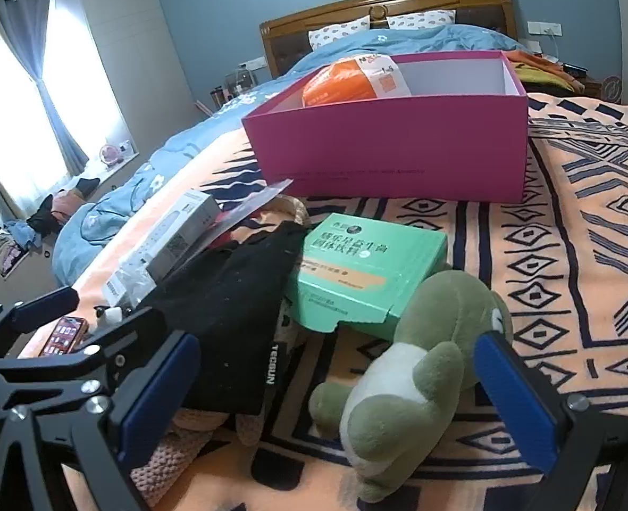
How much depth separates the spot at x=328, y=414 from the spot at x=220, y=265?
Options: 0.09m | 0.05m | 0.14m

0.09m

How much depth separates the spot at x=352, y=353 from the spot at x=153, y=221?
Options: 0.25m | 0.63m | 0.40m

0.25m

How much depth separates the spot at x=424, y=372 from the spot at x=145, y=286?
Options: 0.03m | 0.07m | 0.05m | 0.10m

0.10m

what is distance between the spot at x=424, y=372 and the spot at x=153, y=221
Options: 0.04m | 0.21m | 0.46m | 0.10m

0.46m

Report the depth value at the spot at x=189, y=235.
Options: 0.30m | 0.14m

0.30m

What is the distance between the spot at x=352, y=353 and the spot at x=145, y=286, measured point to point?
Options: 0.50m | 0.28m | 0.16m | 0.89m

0.16m

